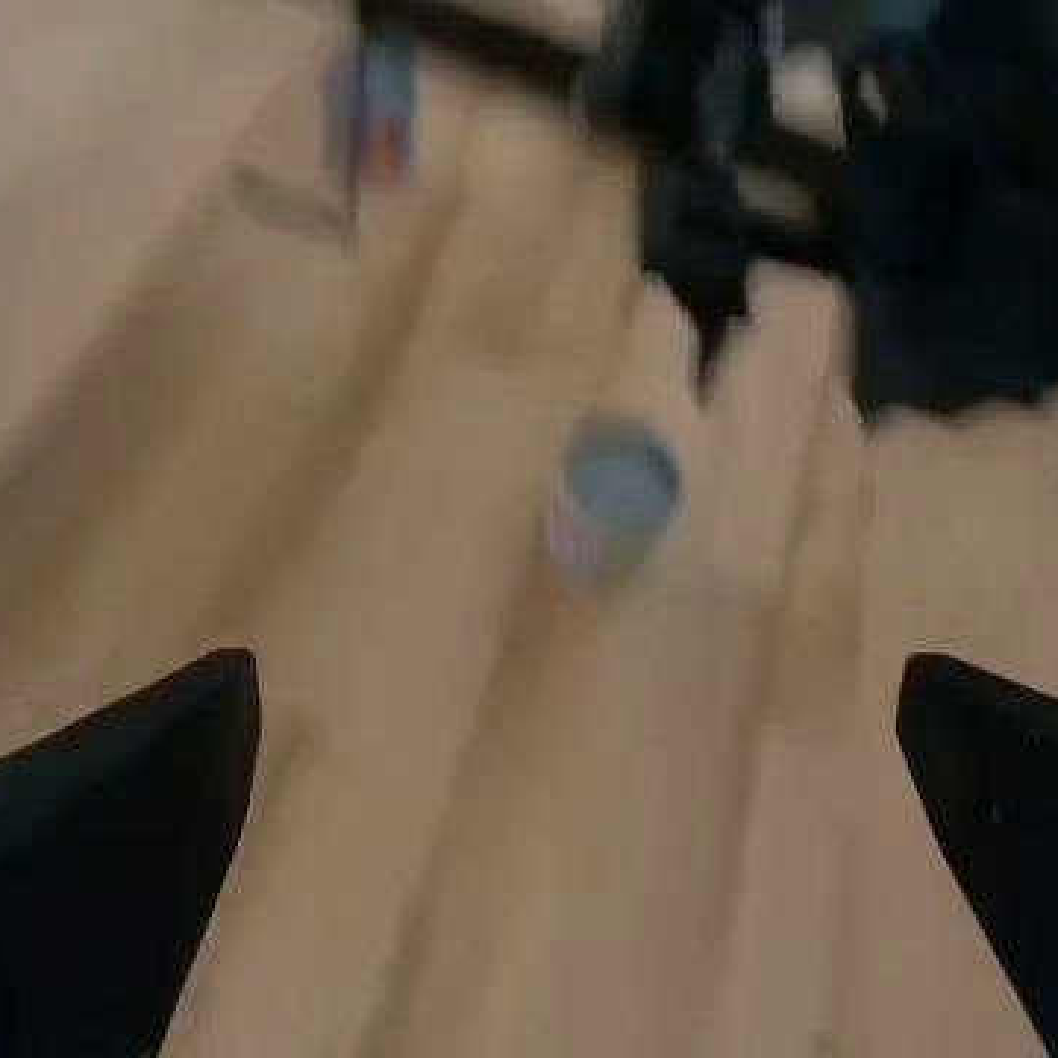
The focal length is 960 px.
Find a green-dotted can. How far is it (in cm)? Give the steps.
Position in the image: (612, 492)
Opposite edges: (576, 579), (645, 427)
Apparent size = sqrt((645 - 576)**2 + (579 - 427)**2) = 167 px
Actual size ~ 8.8 cm
Depth = focal length * actual size / apparent size = 960 * 8.8 / 167 = 50.6 cm
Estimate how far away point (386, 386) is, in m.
0.555
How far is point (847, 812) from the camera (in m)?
0.473
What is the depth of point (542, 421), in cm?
56.4
